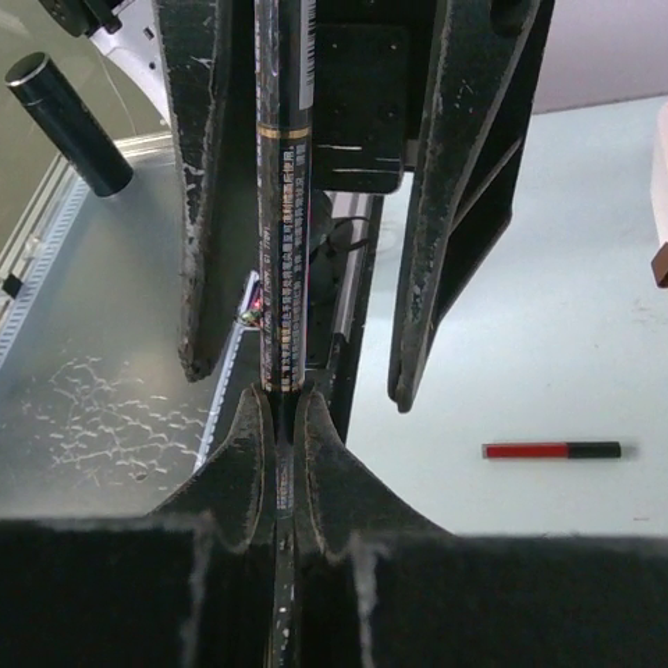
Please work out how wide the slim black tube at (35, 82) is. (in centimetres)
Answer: 6.3 cm
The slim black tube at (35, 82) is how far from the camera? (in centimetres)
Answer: 76.1 cm
